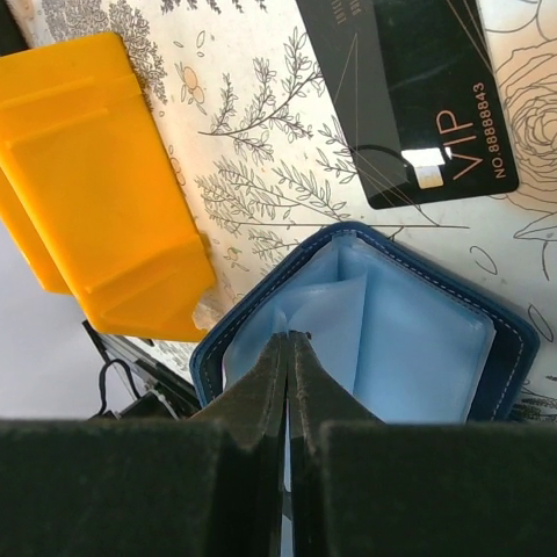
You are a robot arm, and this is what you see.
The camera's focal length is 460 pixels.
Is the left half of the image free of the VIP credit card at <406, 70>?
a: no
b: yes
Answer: b
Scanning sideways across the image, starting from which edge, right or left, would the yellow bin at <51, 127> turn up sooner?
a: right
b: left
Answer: b
